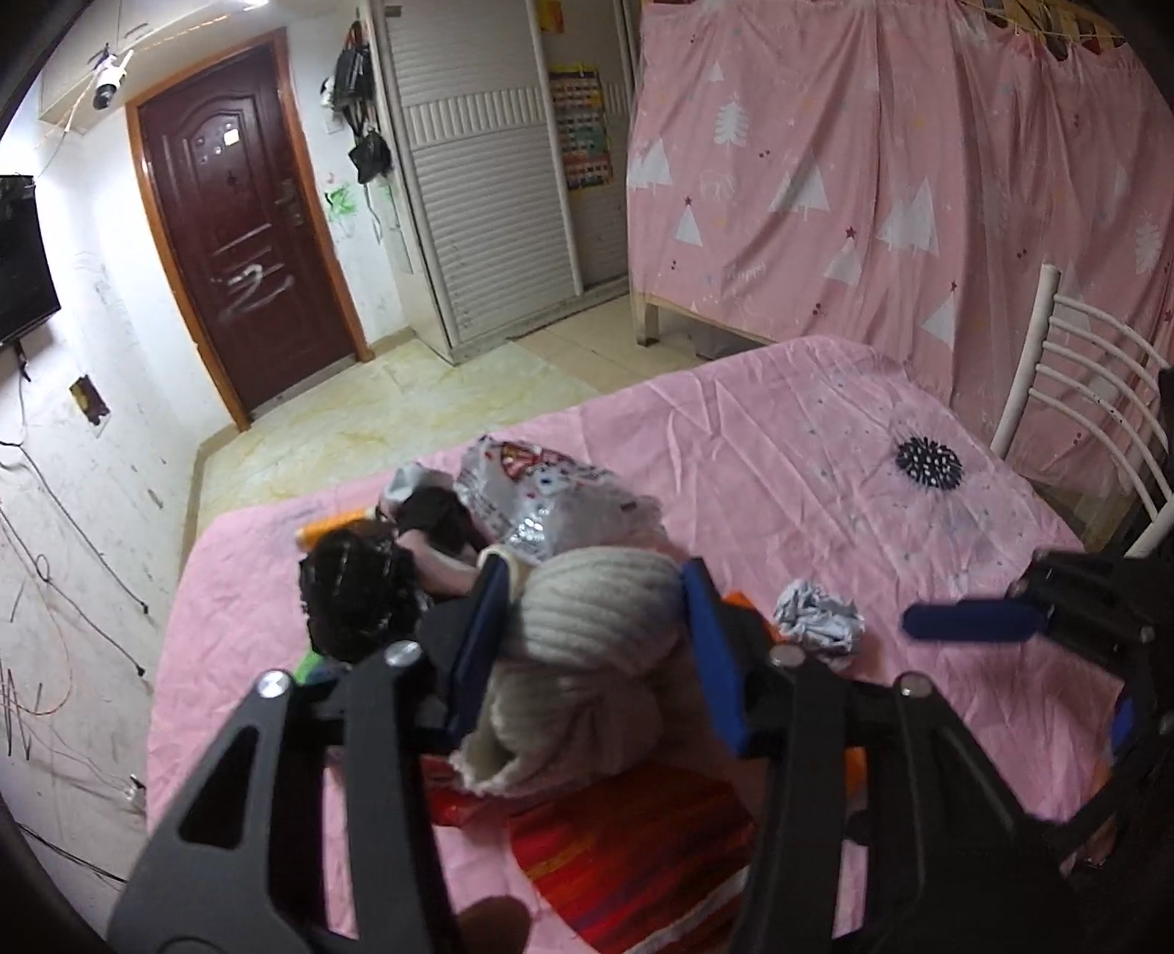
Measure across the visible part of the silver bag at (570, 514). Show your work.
True span ≈ 7.6 cm
Edge pixels: (458, 473), (646, 542)
Span in pixels = √((646 - 458)² + (542 - 473)²) = 200 px
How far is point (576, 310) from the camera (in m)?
2.296
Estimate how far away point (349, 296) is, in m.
2.051
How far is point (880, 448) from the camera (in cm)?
24.6
